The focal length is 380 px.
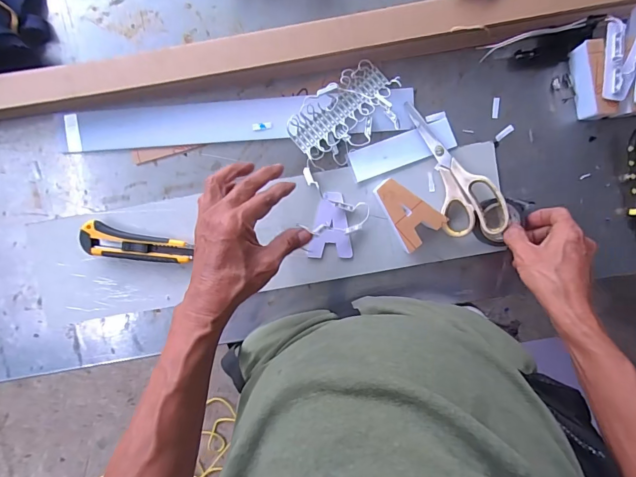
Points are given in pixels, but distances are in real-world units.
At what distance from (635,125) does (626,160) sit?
0.156 feet

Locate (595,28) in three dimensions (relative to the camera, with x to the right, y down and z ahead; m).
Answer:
(0.334, -0.253, 0.434)

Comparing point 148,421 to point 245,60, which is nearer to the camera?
point 148,421

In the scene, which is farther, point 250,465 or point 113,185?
point 113,185

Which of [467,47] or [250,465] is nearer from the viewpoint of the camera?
[250,465]

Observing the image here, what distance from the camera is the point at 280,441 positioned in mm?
274

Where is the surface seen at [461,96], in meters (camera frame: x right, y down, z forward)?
(0.182, -0.180, 0.465)

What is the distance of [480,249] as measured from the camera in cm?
47.2

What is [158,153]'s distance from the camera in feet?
1.60

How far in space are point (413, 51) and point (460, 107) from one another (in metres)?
0.09

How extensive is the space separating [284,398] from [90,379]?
133.5cm

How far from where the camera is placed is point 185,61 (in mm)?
446

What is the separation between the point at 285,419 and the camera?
0.28 metres

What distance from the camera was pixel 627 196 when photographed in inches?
18.07

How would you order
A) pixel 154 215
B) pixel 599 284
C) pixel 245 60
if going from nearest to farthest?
pixel 245 60 < pixel 154 215 < pixel 599 284

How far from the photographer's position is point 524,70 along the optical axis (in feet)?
1.49

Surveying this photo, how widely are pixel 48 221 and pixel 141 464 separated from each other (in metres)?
0.35

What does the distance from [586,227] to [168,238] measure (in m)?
0.54

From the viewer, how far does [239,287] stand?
13.57 inches

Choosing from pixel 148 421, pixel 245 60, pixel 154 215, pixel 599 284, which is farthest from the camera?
pixel 599 284

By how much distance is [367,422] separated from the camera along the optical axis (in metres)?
0.26

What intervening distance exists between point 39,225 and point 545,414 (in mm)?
600

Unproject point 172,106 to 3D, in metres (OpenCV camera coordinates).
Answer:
(-0.185, -0.168, 0.481)
